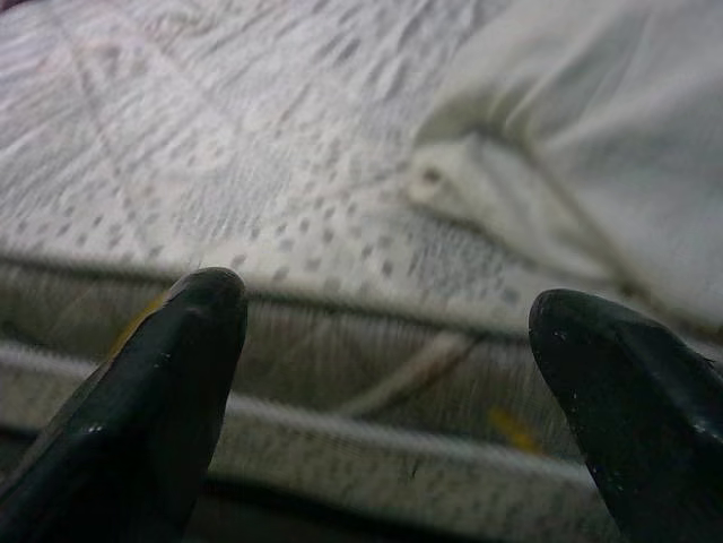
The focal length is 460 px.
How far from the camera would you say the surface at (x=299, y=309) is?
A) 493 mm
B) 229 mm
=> B
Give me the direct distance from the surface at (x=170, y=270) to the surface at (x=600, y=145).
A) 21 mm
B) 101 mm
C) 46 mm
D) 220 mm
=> D
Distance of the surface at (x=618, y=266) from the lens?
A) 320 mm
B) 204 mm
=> B
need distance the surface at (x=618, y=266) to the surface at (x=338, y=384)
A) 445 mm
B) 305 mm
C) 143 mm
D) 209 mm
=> C
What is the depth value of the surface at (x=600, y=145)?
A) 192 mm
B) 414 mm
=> A
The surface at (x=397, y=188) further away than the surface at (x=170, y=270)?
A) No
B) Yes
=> B
